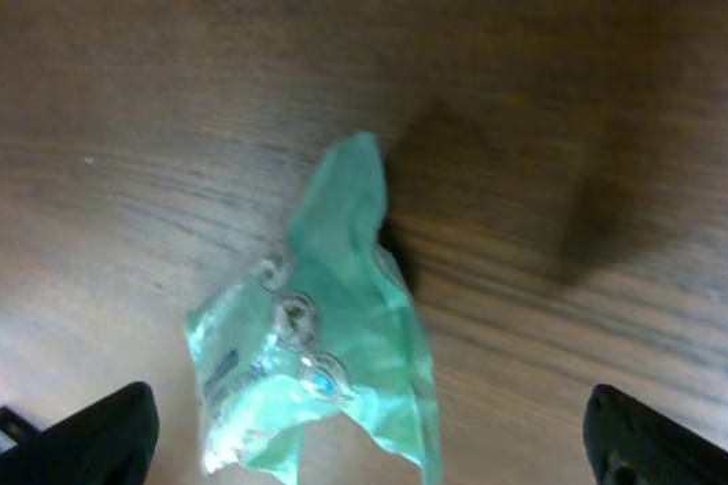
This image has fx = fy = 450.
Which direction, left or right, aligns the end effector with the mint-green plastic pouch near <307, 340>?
left
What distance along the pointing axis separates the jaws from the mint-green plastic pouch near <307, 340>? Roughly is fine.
1cm
